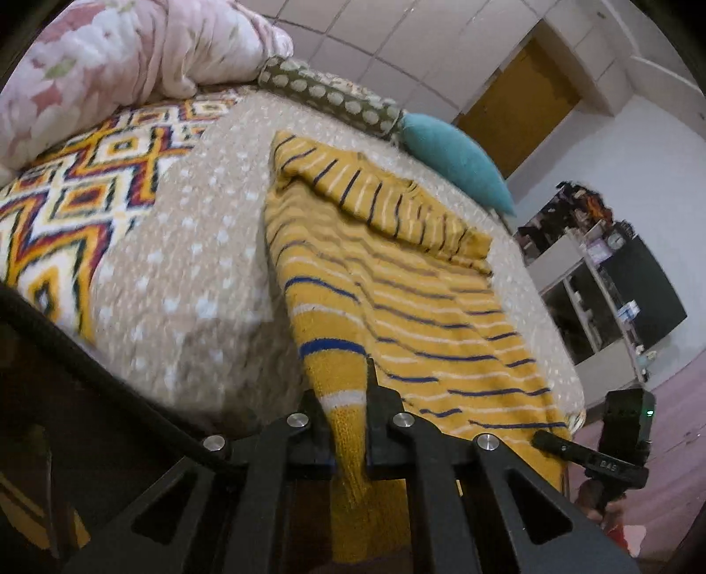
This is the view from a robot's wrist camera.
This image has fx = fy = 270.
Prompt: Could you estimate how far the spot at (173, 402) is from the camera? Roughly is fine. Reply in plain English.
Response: The spot at (173, 402) sits about 0.15 meters away.

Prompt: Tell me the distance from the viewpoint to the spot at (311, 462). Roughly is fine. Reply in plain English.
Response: 0.07 meters or so.

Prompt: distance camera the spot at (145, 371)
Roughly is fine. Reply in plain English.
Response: The camera is 0.15 meters from the spot at (145, 371).

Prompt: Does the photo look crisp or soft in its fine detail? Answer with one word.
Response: Soft

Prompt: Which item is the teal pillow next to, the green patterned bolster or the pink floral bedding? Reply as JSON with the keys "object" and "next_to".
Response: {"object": "teal pillow", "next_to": "green patterned bolster"}

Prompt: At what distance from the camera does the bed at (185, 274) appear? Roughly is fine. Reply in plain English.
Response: Depth: 0.18 meters.

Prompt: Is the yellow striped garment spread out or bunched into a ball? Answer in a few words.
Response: Mostly spread out

